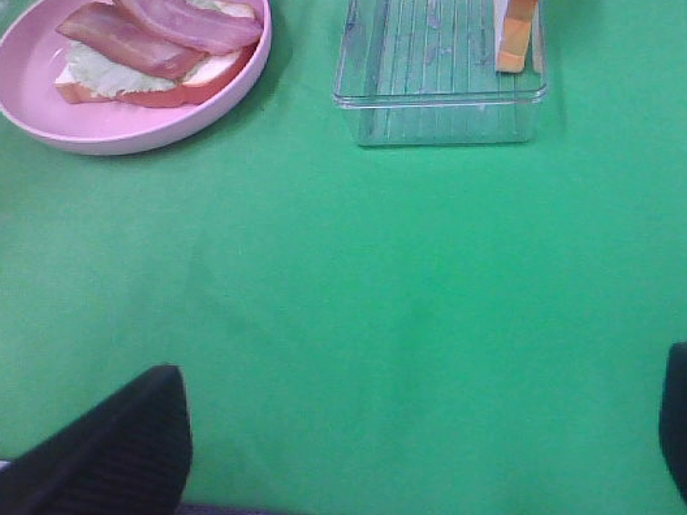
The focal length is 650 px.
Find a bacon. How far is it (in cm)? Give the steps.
Location: (95, 24)
Edge pixels: (121, 63), (139, 27)
Span in the image = √((139 - 121)² + (63 - 27)²) = 40 px
Real span ≈ 2.9 cm
Distance = focal length · real span / span in the image = 650 · 2.9 / 40 = 47.1 cm
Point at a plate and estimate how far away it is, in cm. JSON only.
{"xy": [113, 128], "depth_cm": 45.8}
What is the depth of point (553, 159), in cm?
41.1
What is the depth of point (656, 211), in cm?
38.2
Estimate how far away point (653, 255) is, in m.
0.365
